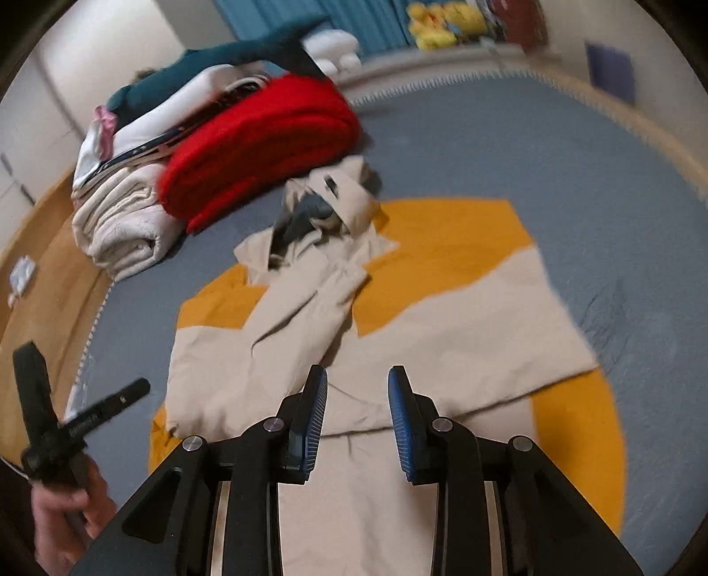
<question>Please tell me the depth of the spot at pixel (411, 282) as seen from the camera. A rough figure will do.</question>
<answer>30 cm</answer>
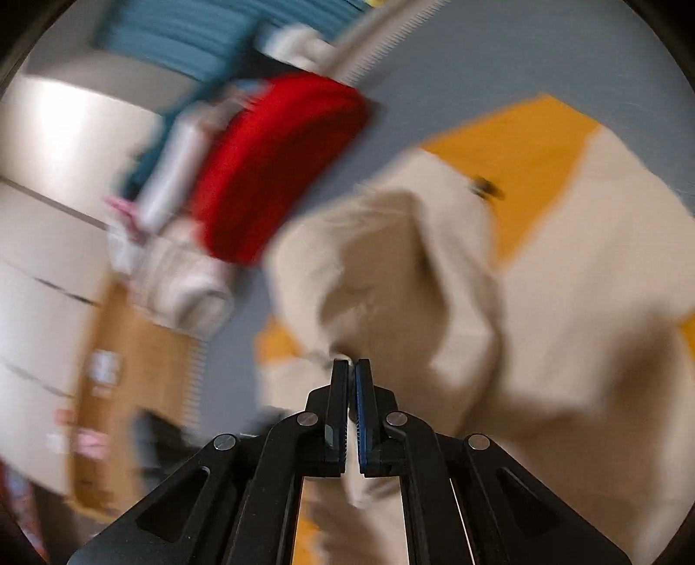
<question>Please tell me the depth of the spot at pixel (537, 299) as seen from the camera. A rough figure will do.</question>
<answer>17 cm</answer>
